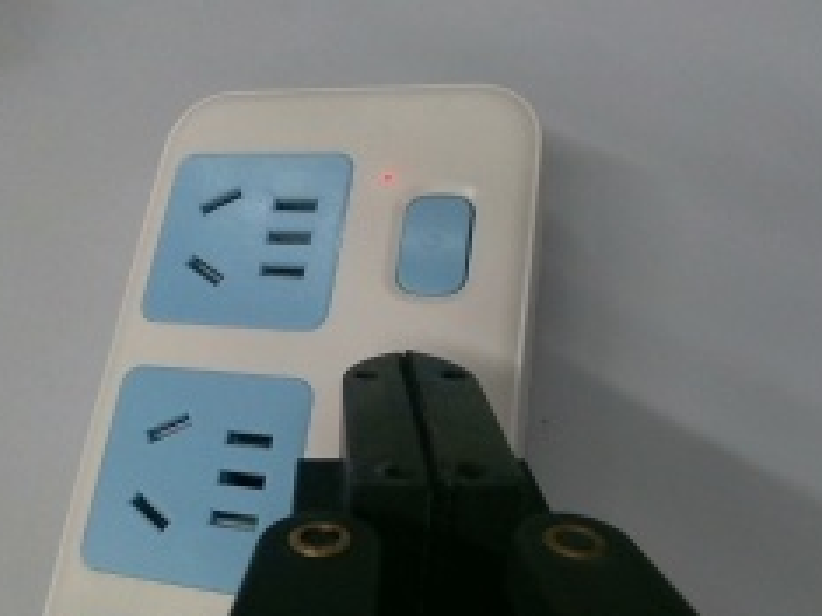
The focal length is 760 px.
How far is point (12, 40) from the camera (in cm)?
20.7
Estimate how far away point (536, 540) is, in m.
0.070
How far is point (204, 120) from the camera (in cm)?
14.4
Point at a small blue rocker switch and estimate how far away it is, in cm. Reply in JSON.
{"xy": [435, 243], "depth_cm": 12.3}
